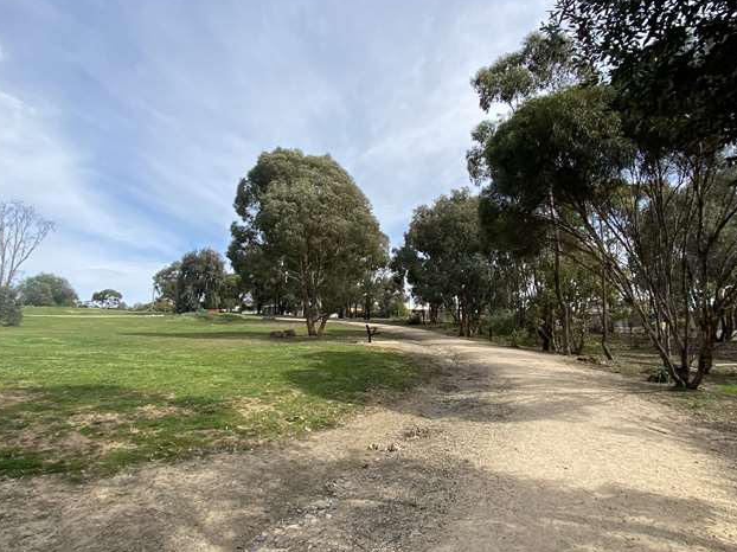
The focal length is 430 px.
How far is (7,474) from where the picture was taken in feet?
16.2

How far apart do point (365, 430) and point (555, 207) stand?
11.6 meters

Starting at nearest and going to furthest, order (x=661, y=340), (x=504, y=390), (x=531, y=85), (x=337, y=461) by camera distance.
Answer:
(x=337, y=461), (x=504, y=390), (x=661, y=340), (x=531, y=85)

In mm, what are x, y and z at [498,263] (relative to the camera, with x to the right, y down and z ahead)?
(9835, -948, 32301)

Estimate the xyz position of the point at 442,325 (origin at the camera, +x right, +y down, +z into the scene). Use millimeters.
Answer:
(9448, 6204, 54610)

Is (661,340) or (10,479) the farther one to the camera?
(661,340)

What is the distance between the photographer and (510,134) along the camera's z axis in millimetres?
12495

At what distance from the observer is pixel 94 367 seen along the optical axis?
11874 millimetres

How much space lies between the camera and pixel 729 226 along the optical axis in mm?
21068

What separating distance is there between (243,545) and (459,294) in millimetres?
32383

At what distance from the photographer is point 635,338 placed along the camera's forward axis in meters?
33.8

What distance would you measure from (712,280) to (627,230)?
16.4 meters

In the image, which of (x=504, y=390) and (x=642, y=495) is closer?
(x=642, y=495)

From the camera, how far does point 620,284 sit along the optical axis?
1533 cm

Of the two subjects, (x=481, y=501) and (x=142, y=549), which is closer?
(x=142, y=549)

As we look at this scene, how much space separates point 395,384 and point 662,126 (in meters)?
8.59

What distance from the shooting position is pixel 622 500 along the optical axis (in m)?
4.17

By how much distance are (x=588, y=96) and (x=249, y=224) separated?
77.0 ft

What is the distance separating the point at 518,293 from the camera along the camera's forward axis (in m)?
30.1

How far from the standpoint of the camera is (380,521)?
13.1ft

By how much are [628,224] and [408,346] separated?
1237 cm

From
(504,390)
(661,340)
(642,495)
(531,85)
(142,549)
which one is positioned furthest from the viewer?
(531,85)

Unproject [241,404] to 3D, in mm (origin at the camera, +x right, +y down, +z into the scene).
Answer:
(-2388, 2419, 8313)
